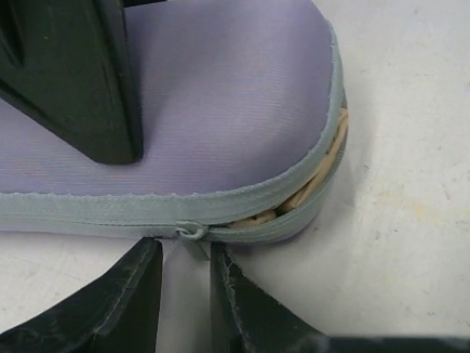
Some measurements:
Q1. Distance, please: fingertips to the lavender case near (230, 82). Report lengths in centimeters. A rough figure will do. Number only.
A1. 6

